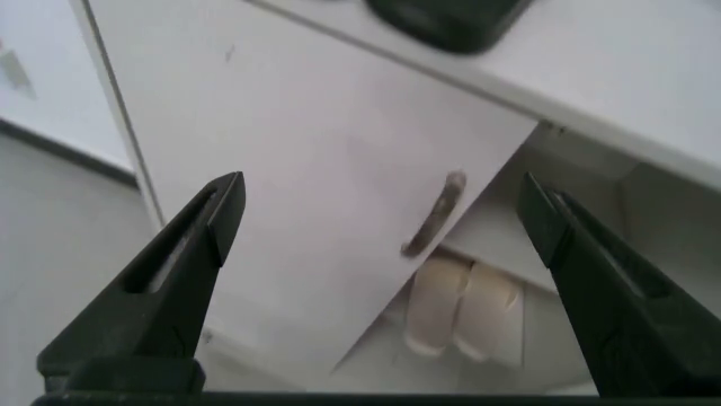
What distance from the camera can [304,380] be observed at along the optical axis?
2.049 feet

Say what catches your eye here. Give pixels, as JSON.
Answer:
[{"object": "shelf", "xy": [513, 243]}, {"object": "white cabinet door", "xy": [282, 158]}]

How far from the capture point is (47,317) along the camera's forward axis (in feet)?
2.266

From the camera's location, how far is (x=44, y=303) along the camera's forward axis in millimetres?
702
